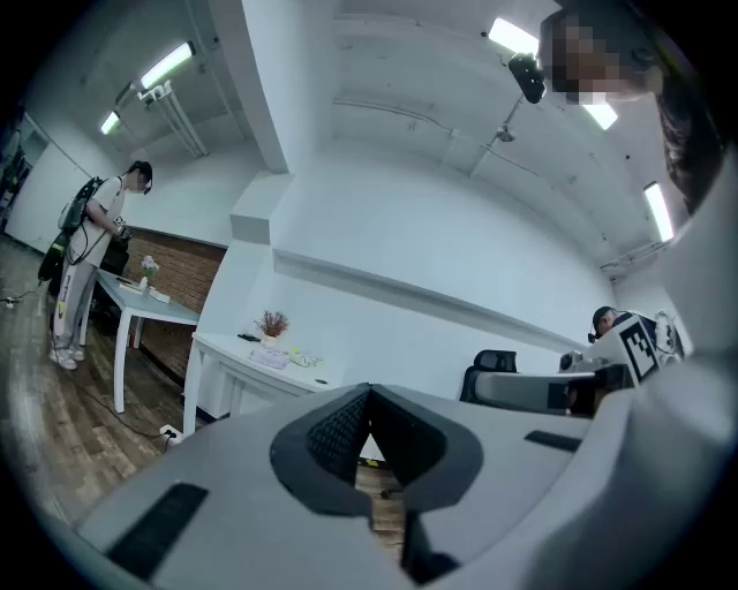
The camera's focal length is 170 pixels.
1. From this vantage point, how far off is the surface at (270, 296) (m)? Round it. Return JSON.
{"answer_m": 1.34}
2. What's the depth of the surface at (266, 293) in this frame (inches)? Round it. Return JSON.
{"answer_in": 52}
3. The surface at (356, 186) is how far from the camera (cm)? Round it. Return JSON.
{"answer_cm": 145}
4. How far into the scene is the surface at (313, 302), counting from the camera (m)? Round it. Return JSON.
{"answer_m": 1.35}
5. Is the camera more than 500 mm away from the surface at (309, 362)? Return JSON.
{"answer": true}
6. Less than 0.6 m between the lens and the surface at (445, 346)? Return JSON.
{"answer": false}
